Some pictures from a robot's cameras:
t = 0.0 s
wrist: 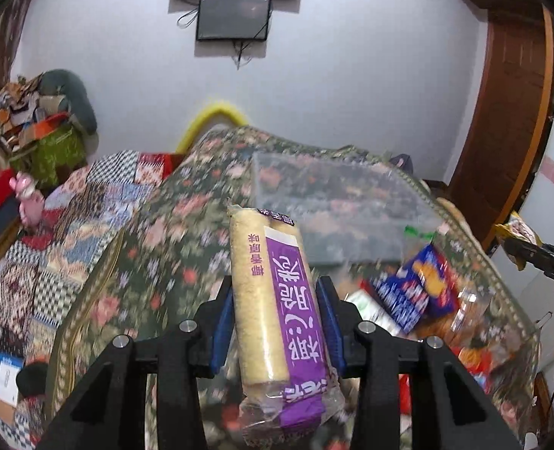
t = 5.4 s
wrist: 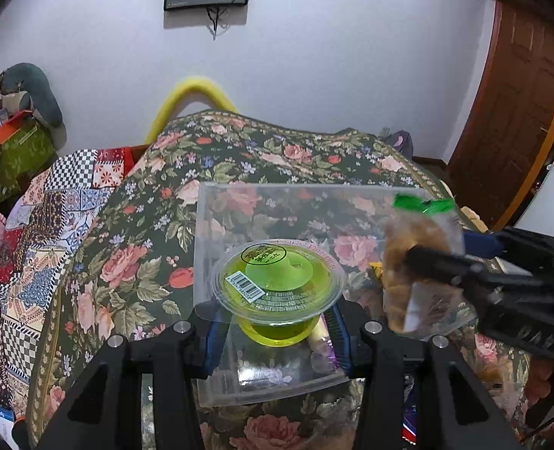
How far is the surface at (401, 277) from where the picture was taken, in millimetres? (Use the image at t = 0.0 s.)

Approx. 213 mm.

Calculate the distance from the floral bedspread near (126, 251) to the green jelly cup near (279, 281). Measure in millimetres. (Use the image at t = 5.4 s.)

Approx. 208 mm.

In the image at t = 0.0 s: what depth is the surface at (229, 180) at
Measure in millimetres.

Approx. 412 mm.

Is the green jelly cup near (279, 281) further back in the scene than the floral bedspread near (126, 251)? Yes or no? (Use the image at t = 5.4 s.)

No.

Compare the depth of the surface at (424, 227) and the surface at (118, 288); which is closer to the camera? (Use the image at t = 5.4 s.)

The surface at (424, 227).

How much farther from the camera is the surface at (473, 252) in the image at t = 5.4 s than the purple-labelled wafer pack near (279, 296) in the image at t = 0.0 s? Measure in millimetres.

28 mm.

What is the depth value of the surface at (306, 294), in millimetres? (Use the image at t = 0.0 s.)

Approx. 103 mm.

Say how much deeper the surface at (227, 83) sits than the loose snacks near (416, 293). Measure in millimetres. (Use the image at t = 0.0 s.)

Approx. 976 mm.

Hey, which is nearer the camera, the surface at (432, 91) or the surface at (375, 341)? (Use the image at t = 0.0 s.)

The surface at (375, 341).

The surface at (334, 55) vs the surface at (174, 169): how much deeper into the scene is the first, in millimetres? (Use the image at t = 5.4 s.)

Approx. 697 mm.

